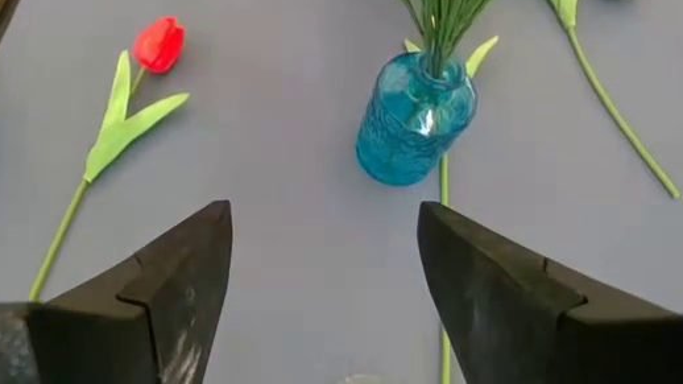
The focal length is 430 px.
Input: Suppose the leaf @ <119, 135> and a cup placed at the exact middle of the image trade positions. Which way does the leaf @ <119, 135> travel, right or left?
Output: right
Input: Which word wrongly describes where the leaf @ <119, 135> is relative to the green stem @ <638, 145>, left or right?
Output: right
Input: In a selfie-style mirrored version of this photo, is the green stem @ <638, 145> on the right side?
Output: no
